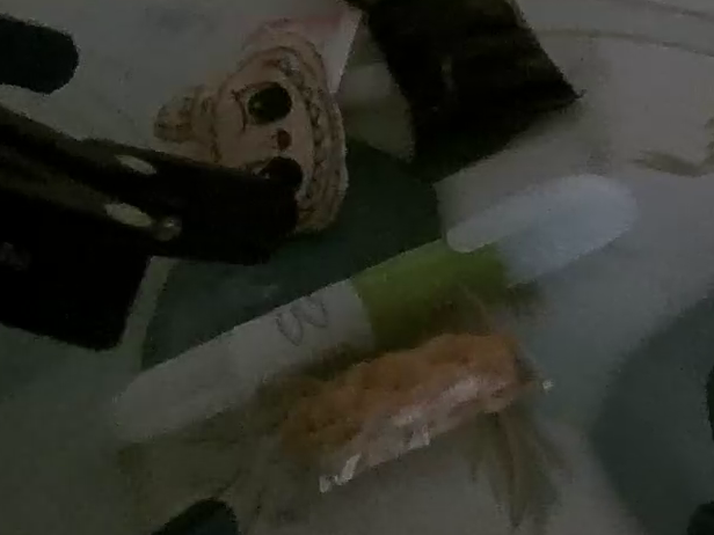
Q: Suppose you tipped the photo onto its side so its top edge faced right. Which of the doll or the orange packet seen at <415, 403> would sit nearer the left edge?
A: the orange packet
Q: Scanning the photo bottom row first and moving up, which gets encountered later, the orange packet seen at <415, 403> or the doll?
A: the doll
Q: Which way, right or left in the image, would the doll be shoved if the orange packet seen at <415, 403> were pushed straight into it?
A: left
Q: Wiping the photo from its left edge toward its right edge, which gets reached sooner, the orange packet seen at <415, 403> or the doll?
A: the doll
